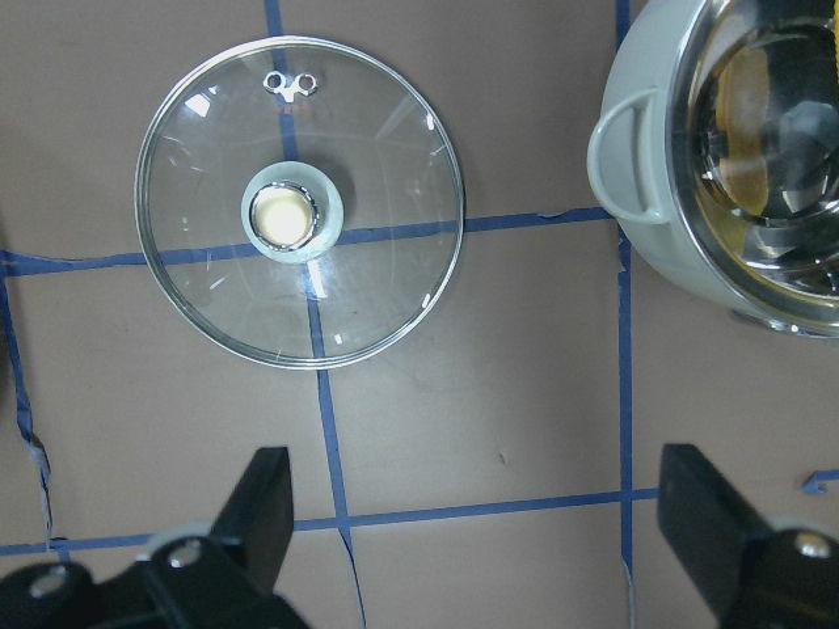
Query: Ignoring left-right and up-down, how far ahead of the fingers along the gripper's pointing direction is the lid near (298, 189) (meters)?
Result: roughly 0.247 meters
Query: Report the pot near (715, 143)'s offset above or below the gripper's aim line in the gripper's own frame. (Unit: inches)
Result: up 3.8 inches
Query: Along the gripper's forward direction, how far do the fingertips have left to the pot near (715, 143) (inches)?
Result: roughly 10.8 inches
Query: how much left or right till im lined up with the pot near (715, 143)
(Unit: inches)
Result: right 6.7 inches
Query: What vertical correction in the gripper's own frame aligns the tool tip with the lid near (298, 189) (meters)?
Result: up 0.067 meters
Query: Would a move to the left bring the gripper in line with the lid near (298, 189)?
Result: yes
